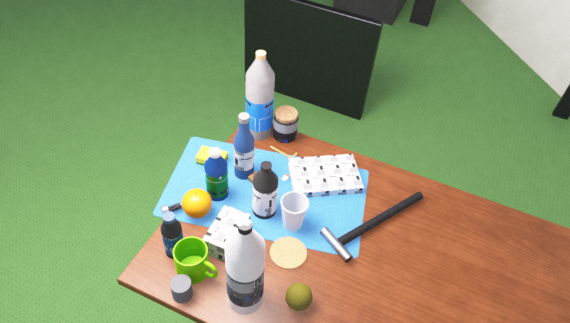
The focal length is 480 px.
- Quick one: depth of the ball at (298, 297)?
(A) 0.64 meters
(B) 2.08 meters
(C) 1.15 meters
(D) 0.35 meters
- C
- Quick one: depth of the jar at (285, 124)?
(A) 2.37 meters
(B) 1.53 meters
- B
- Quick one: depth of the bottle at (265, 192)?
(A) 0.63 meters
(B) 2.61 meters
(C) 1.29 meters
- C
